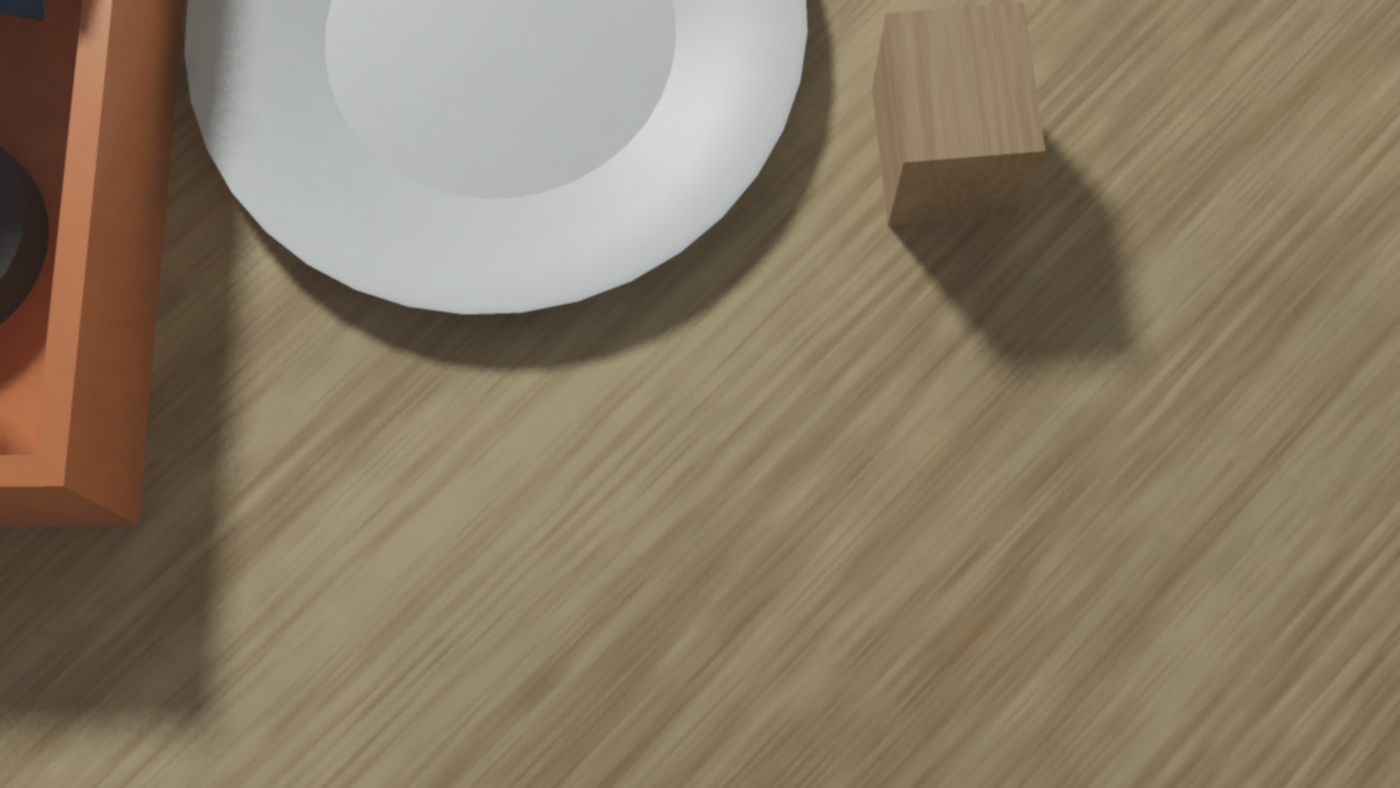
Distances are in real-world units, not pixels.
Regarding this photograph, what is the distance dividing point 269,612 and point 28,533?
0.340ft

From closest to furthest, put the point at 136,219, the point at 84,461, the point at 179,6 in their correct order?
the point at 84,461 → the point at 136,219 → the point at 179,6

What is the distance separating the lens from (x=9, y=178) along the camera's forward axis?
659mm

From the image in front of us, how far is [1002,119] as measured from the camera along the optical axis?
615 millimetres

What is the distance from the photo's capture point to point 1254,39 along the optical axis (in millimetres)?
694

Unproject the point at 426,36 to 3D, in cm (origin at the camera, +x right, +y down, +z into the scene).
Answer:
(-11.7, -15.3, 69.7)

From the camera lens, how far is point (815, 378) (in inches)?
25.92

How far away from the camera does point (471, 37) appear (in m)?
0.70

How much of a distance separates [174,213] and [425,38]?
0.13 metres

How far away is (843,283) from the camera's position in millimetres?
669

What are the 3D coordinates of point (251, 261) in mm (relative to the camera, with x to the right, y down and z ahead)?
(-187, -55, 676)

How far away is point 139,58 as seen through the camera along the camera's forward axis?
2.146 feet

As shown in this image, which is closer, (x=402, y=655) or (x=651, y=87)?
(x=402, y=655)

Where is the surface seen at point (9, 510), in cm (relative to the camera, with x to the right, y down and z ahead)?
(-26.3, 4.4, 61.8)

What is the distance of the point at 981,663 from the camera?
0.63m

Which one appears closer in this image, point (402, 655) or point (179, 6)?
point (402, 655)

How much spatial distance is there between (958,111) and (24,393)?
39.0 centimetres

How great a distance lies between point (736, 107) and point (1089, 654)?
0.26 meters

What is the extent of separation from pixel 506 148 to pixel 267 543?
19.0 centimetres

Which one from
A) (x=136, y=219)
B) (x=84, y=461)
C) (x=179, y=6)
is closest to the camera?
(x=84, y=461)

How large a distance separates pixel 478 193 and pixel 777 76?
0.13 meters

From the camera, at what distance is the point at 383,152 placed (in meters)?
0.68
